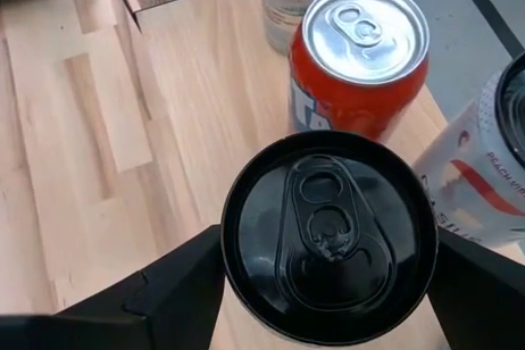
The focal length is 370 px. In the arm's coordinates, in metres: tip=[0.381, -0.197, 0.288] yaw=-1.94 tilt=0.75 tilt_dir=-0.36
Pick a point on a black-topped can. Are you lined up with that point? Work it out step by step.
Black-topped can: at (330, 227)
Going straight down, the gripper lands at: (327, 237)
Offset right in the picture: about -0.001 m
Offset up in the picture: about -0.001 m
Picture right, in the arm's axes = (cos(yaw), sin(yaw)) = (cos(-1.94), sin(-1.94)) = (-0.361, -0.933)
Picture up, in the arm's axes = (-sin(yaw), cos(yaw)) = (0.933, -0.361)
Move = offset right * picture right + offset up * picture up = -0.001 * (-0.361, -0.933) + (-0.001) * (0.933, -0.361) = (-0.001, 0.001) m
Target = tip + move = (0.381, -0.197) + (-0.001, 0.001) = (0.380, -0.196) m
Distance to move = sqrt((-0.001)^2 + 0.001^2) = 0.001 m
Lined up (within 0.02 m)? 0.001 < 0.02, so yes
